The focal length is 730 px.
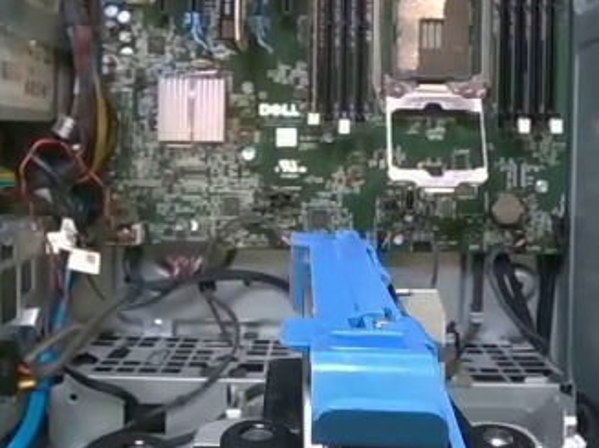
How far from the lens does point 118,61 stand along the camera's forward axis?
477mm

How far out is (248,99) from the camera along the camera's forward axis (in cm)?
47.8

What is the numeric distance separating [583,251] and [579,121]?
0.08m

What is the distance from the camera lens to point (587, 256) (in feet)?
1.50

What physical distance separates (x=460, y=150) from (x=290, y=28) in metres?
0.14

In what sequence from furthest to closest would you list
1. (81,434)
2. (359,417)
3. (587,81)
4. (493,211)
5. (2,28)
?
(493,211), (587,81), (81,434), (2,28), (359,417)

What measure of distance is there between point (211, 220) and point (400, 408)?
395 millimetres

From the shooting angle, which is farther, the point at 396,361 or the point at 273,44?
the point at 273,44

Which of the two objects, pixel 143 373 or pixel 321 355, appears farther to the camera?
pixel 143 373

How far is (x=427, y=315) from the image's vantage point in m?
0.41

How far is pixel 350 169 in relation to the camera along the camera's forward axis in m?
0.48

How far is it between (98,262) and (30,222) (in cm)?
5.0

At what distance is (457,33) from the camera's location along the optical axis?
1.548ft

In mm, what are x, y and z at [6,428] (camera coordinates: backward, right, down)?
(-379, -151, 105)

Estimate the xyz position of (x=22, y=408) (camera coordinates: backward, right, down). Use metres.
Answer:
(-0.395, -0.148, 0.099)

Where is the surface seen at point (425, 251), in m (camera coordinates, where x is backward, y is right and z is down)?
(-0.490, 0.085, 0.018)

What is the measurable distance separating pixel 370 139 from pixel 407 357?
37.4 cm

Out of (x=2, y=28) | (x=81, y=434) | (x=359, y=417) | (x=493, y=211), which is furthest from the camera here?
(x=493, y=211)

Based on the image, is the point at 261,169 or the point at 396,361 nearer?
the point at 396,361

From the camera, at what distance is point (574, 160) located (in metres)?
0.48

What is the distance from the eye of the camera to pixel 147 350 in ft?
1.55

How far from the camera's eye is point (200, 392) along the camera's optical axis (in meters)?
0.42

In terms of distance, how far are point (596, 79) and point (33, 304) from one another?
362 millimetres
